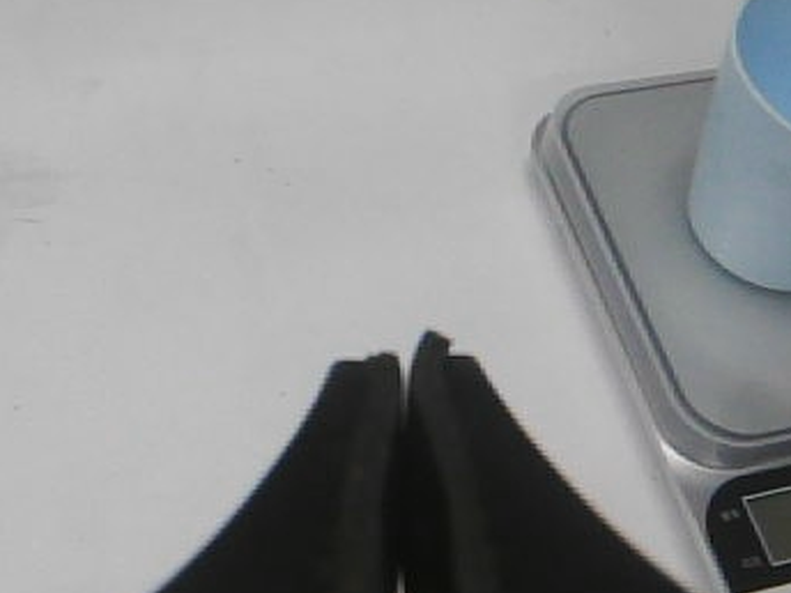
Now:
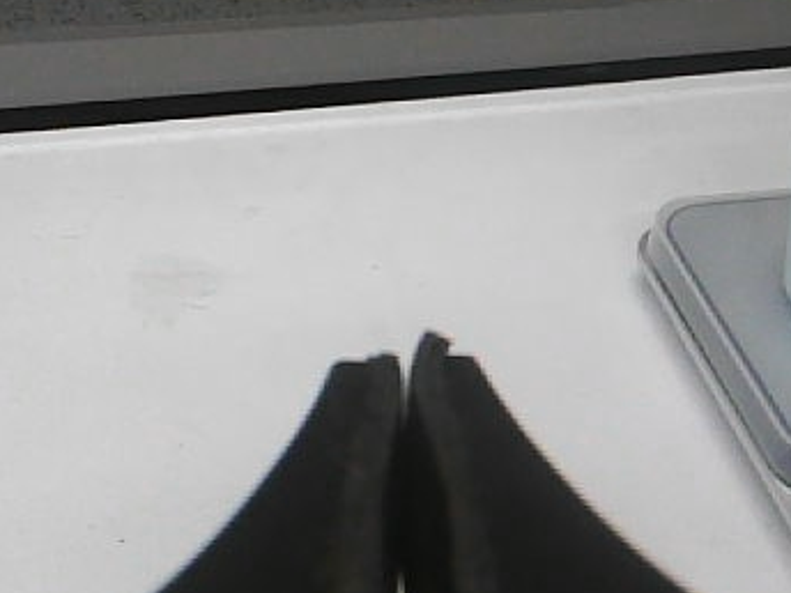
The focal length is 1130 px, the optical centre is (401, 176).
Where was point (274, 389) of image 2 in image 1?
[117, 333]
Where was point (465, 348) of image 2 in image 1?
[335, 267]
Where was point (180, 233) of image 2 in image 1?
[1, 119]
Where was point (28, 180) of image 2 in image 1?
out of view
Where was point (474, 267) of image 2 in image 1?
[348, 158]
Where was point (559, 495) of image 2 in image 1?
on the gripper
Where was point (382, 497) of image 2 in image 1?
on the gripper
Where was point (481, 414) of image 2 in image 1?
on the gripper
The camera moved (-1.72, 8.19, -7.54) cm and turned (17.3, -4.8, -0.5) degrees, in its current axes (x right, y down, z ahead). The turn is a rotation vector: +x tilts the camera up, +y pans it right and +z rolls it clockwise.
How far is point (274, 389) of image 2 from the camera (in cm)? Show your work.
Match in image 1: (117, 333)
Lens distortion: small
Without the rotation = (117, 333) rotated by (-17.3, 4.8, 0.5) degrees = (192, 699)
Parallax in y = 699 - 389 = 310 px
Pixels from centre = 699 - 176 = 523 px
Depth = (focal length * move down - pixels from centre * move ahead) / parallax = (1130 * 8.19 - 523 * (-7.54)) / 310 = (9254.7 - (-3943.42)) / 310 = 13198.12 / 310 = 42.6 cm
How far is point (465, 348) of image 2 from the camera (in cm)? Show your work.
Match in image 1: (335, 267)
Lens distortion: small
Without the rotation = (335, 267) rotated by (-17.3, 4.8, 0.5) degrees = (427, 630)
Parallax in y = 630 - 348 = 282 px
Pixels from centre = 630 - 176 = 454 px
Depth = (focal length * move down - pixels from centre * move ahead) / parallax = (1130 * 8.19 - 454 * (-7.54)) / 282 = (9254.7 - (-3423.16)) / 282 = 12677.86 / 282 = 45.0 cm
